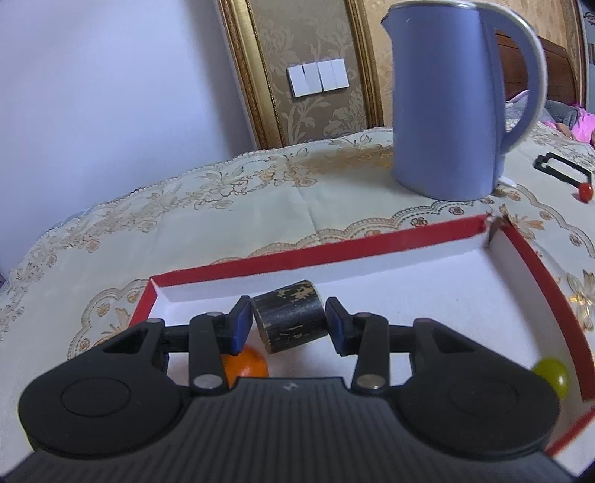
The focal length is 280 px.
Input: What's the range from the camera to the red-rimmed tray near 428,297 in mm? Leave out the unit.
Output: 189
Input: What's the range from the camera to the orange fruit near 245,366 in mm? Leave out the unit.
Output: 148
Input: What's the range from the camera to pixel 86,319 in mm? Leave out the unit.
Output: 247
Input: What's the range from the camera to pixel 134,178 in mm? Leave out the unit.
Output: 755
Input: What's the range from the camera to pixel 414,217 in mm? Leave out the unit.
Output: 276
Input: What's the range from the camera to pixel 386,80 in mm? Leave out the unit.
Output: 770
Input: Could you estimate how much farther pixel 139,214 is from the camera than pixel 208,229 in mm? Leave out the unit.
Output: 88
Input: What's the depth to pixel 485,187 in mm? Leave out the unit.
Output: 268
